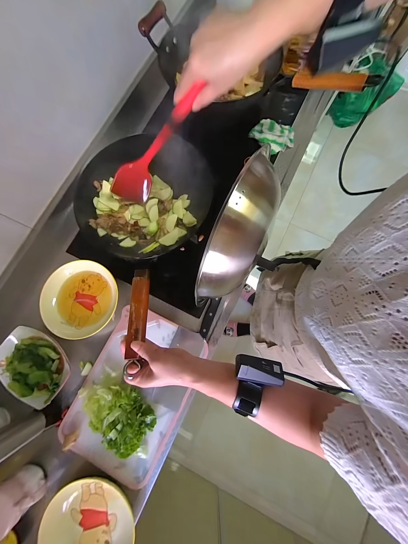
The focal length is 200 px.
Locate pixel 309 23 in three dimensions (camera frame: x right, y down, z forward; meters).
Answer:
(0.118, -0.277, 0.222)

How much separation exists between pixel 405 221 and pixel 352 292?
91 millimetres

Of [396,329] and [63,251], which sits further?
[63,251]

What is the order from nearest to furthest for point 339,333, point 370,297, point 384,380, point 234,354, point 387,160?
point 384,380 → point 370,297 → point 339,333 → point 234,354 → point 387,160

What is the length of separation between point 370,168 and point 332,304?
1654mm

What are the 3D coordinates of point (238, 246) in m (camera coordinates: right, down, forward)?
(0.060, -0.045, 0.348)

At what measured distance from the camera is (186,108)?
31.3 centimetres

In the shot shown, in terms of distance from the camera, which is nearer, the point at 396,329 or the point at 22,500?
the point at 396,329

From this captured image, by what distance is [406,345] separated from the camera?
0.177m

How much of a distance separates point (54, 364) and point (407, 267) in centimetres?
69.1

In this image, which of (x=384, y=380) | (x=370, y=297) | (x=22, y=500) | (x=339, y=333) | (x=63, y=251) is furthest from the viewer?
(x=63, y=251)

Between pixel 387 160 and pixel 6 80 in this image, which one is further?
pixel 387 160

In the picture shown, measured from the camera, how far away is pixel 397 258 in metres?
0.203

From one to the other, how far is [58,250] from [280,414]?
0.838 m

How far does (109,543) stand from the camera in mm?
427

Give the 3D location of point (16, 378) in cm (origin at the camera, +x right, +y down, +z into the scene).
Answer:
(-44.7, 25.3, 47.4)

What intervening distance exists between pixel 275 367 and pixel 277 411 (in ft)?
0.200

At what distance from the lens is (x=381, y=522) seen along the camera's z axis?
19.4 centimetres

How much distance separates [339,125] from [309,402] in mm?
1924

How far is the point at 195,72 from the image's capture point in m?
0.258

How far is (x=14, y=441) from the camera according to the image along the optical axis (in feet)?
1.272

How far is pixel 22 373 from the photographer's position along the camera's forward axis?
18.56 inches

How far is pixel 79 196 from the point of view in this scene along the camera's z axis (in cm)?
52.0
